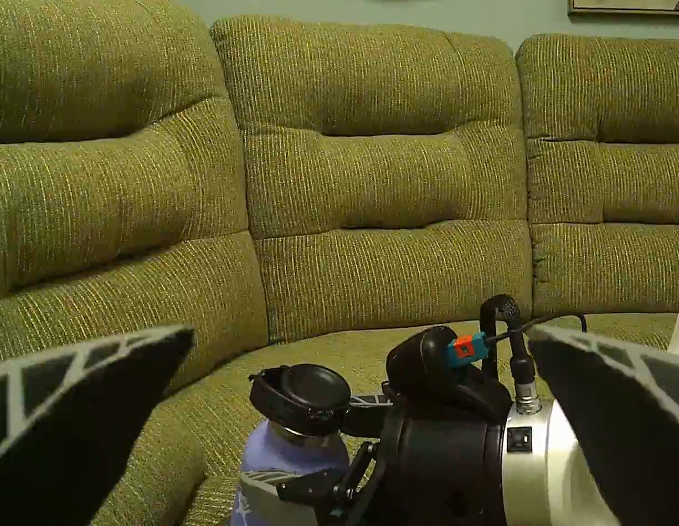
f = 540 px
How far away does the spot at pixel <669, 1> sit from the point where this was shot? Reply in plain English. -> 1.430 m, roughly.
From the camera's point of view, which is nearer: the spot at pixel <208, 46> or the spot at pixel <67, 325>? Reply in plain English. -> Closer: the spot at pixel <67, 325>
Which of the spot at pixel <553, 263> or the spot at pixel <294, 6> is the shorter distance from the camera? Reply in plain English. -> The spot at pixel <553, 263> is nearer the lens.
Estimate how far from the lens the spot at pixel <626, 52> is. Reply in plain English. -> Around 1.192 m.
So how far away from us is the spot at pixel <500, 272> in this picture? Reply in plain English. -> Estimated at 1.184 m.
